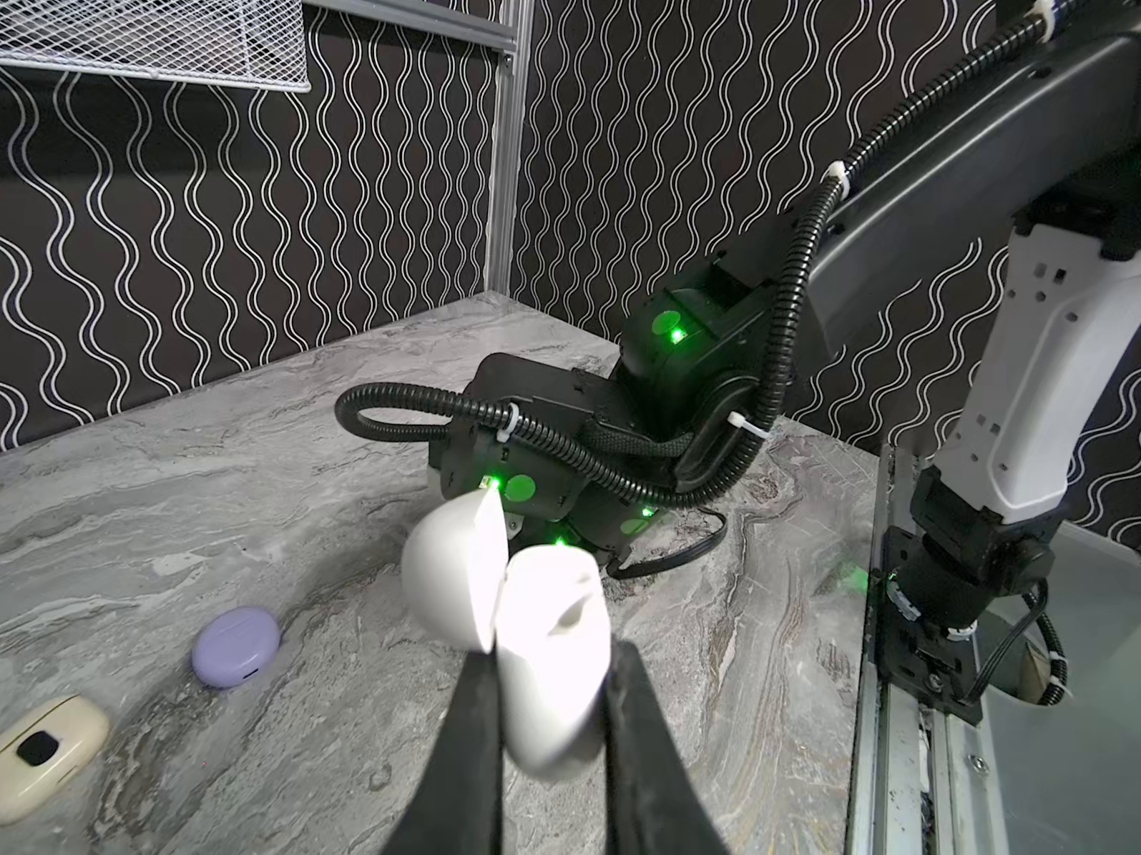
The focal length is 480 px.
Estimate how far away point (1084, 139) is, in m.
0.210
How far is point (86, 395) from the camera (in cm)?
51.2
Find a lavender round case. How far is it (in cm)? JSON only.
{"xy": [240, 638], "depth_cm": 32.3}
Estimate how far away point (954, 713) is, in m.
0.371
